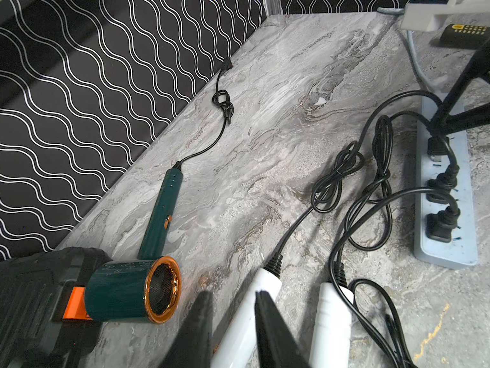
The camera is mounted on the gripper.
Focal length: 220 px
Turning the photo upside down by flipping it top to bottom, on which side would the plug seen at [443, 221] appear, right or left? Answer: right
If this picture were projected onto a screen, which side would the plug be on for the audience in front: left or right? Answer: right
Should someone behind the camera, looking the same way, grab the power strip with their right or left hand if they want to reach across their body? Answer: left
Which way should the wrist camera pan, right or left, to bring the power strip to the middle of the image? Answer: right
